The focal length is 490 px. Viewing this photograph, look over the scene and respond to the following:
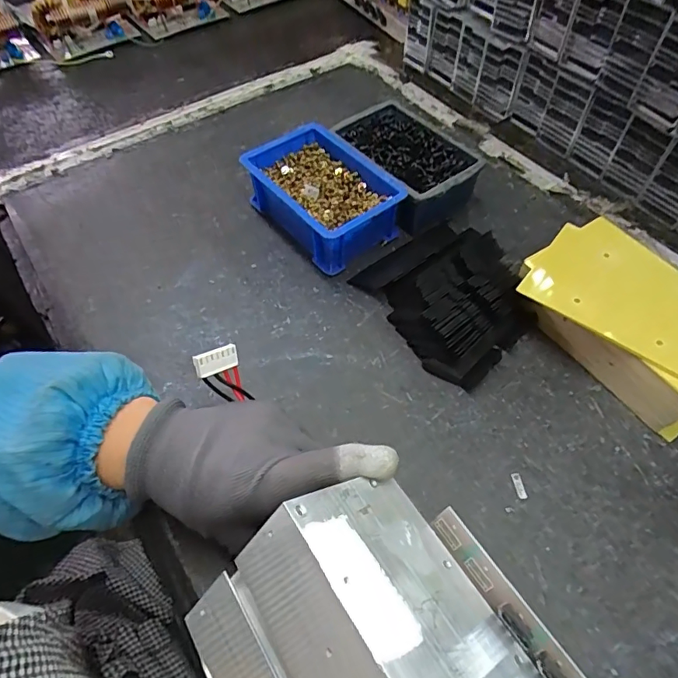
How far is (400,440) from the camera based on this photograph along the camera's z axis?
37.5cm

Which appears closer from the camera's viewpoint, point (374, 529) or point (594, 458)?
point (374, 529)

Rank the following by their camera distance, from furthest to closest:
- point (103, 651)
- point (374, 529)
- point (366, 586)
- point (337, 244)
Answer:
point (337, 244) > point (103, 651) > point (374, 529) > point (366, 586)

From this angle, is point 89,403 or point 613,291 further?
point 613,291

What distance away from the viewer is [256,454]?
0.863 ft

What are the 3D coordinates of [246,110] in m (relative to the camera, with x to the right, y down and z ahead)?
(-0.113, -0.279, 0.600)

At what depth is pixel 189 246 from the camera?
0.47m

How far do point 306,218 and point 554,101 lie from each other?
34.6 cm

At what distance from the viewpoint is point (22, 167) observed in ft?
1.77

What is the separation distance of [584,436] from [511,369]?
2.91 inches

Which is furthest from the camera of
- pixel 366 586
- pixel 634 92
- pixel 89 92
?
pixel 89 92

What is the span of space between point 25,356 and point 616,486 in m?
0.42

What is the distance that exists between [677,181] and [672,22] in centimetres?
14.4

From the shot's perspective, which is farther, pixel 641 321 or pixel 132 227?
pixel 132 227

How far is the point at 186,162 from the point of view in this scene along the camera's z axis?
0.54 m

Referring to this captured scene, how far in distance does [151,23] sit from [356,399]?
1.984 ft

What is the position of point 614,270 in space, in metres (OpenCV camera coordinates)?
(0.224, -0.055, 0.400)

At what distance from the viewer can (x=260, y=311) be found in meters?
0.44

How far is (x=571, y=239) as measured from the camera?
16.65 inches

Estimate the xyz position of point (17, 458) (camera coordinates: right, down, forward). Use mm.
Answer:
(-169, 63, 258)

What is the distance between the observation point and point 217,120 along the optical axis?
0.59 metres

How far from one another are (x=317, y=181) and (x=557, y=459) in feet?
1.07

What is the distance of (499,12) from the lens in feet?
1.84
